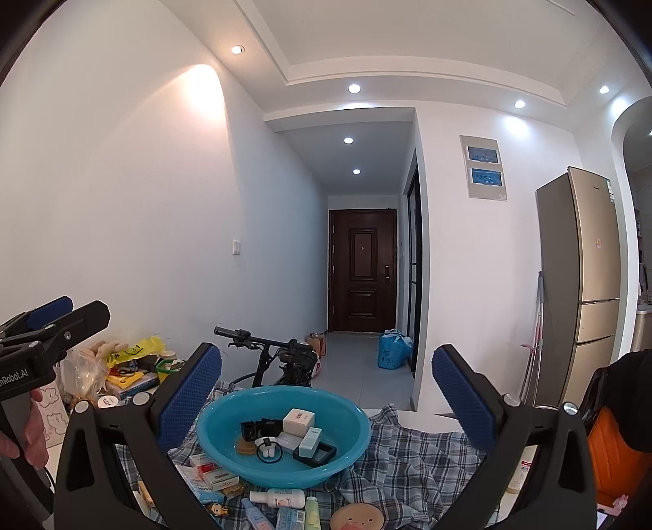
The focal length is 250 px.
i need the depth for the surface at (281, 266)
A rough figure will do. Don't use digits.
Two hundred thirty-nine centimetres.
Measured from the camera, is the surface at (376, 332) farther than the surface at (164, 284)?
Yes.
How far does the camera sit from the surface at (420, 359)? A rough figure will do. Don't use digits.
One hundred sixty-nine centimetres.
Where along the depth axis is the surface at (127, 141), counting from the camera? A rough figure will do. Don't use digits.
Sixty-six centimetres.
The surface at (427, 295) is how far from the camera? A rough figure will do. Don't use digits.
One hundred sixty-one centimetres.
